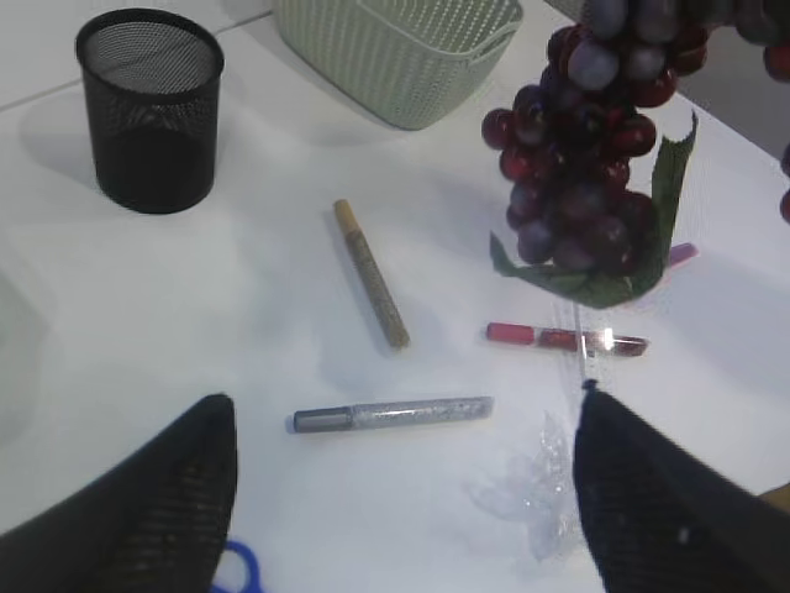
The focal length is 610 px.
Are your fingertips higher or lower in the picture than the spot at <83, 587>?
higher

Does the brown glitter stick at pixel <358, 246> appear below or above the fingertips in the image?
above

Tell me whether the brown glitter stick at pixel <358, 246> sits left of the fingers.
yep

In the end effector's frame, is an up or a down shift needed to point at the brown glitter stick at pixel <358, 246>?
down

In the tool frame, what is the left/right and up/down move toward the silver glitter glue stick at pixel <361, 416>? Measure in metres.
left 0.025 m, down 0.139 m

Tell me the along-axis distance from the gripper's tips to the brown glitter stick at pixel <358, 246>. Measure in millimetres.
319 mm

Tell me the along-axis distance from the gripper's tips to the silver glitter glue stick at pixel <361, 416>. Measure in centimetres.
21.1 cm

